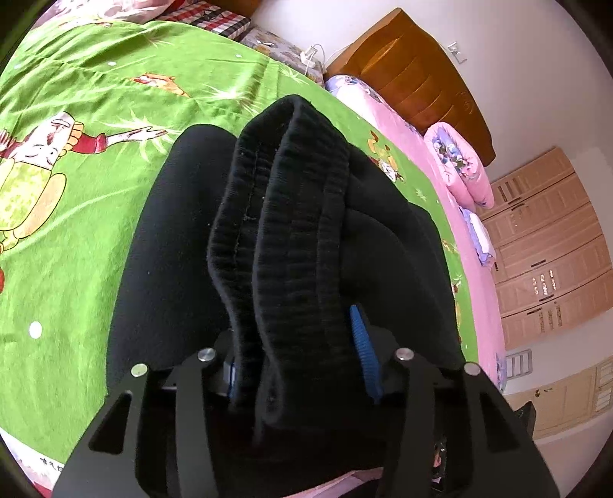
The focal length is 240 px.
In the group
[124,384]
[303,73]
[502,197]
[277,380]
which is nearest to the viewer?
[124,384]

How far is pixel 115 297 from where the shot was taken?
9.8 centimetres

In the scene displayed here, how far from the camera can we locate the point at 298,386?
0.08 m

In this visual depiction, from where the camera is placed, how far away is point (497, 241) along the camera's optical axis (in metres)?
2.23

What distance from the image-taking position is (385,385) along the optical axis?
2.62 inches

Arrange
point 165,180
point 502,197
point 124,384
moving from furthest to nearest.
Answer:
point 502,197
point 165,180
point 124,384

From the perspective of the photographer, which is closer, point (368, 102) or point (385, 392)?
point (385, 392)

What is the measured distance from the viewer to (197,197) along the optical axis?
0.408ft

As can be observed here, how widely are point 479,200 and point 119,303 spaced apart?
6.420ft

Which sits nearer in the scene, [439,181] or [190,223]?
[190,223]

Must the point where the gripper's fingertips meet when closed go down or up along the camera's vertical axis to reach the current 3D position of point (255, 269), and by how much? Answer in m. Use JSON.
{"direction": "up", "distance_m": 0.028}

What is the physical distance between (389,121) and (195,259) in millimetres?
1210

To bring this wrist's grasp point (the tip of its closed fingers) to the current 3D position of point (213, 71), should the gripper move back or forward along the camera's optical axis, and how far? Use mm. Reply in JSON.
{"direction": "forward", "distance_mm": 84}

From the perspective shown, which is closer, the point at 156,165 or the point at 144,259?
the point at 144,259

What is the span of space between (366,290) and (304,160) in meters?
0.08

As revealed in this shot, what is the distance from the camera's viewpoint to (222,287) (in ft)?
0.32

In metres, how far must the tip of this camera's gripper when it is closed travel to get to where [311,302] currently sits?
0.03

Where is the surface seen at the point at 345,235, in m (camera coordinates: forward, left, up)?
(0.135, -0.023, 0.010)

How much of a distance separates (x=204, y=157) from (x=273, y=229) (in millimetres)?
82

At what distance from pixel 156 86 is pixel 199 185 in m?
0.15

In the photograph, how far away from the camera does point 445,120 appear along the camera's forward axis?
135.5 centimetres

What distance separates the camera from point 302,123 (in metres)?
0.10

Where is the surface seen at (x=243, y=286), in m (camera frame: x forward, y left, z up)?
(0.099, 0.026, -0.014)

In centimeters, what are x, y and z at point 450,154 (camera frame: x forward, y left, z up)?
(124.4, -95.2, 64.4)

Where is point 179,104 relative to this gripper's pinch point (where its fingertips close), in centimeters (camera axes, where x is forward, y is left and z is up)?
(3.6, 11.7, 17.3)

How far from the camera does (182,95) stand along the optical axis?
0.565 ft

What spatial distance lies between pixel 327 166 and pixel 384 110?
1.24m
